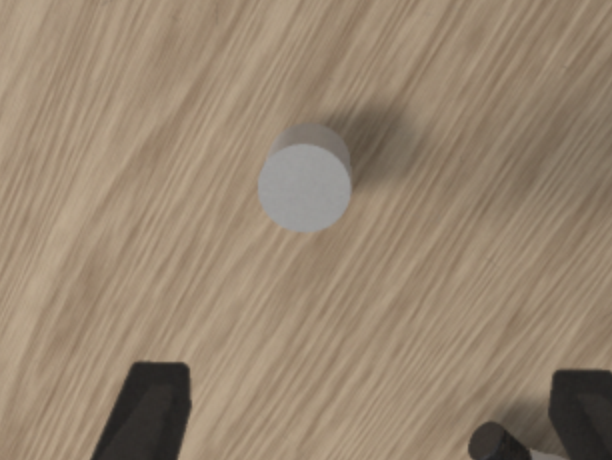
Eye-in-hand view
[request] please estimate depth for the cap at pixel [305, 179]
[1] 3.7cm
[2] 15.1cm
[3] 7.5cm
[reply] 2
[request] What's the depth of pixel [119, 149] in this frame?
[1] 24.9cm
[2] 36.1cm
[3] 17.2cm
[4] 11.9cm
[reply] 3
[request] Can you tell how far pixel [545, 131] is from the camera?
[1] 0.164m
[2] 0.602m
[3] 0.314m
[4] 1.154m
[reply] 1
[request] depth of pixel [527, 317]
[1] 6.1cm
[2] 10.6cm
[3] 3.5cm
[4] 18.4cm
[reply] 4
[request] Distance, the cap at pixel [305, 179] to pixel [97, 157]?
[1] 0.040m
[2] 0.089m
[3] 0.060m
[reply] 3
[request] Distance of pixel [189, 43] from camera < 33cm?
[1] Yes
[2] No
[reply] 1
